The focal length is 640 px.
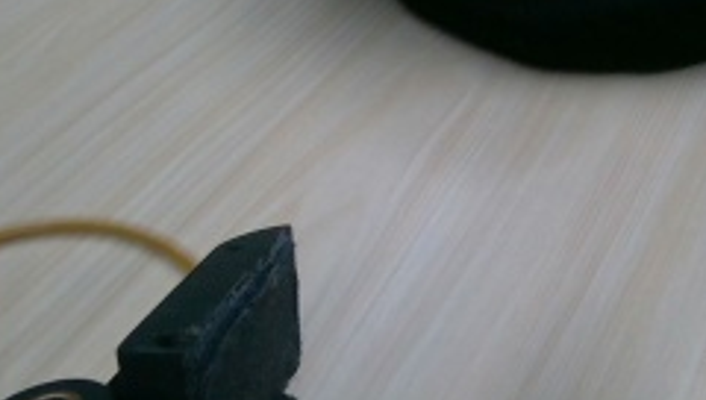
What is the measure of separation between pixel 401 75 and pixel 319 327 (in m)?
0.12

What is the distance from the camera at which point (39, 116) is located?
302 millimetres

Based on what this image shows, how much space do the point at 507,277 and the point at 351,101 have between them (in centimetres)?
10.9

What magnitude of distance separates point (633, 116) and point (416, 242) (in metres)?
0.11

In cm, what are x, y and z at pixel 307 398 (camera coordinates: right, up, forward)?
(-1.3, -6.2, 20.1)

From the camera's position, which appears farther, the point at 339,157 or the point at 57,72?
the point at 57,72

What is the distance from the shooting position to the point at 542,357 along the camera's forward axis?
0.19 metres

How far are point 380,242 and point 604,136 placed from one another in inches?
3.94

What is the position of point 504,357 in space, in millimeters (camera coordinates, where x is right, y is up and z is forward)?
(48, -50, 197)

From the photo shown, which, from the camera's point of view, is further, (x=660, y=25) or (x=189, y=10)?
(x=189, y=10)

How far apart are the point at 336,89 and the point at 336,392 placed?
0.14 m

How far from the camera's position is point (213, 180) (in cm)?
26.3

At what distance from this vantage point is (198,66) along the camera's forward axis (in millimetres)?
309

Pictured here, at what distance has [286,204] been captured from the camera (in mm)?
250

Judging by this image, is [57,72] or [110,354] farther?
[57,72]

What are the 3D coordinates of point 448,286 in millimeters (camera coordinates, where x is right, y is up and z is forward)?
(33, -30, 216)

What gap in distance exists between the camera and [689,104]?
24.9cm

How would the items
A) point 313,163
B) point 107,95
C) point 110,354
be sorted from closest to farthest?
point 110,354 → point 313,163 → point 107,95

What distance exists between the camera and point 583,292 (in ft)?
0.67

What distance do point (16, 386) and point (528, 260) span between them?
17.2 centimetres

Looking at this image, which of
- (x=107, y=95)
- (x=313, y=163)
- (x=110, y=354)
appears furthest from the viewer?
(x=107, y=95)

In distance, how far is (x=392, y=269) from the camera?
0.22 metres

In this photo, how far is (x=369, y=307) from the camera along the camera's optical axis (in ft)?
0.71
